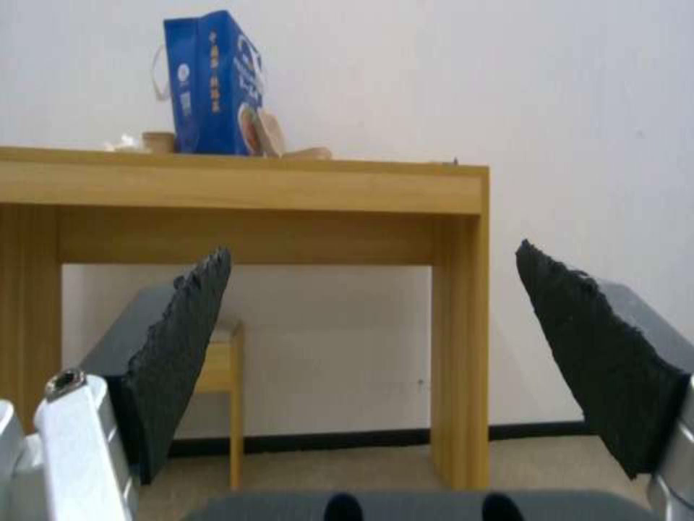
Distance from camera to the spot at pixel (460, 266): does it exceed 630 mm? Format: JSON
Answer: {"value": true}
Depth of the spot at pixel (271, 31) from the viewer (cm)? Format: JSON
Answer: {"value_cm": 136.1}
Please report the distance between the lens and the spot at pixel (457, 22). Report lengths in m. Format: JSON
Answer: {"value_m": 1.426}
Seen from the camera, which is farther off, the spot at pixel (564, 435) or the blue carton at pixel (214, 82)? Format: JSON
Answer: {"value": "spot at pixel (564, 435)"}
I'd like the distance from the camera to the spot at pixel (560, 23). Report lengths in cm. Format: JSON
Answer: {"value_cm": 146.2}
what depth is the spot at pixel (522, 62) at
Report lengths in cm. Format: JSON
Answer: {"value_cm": 145.3}
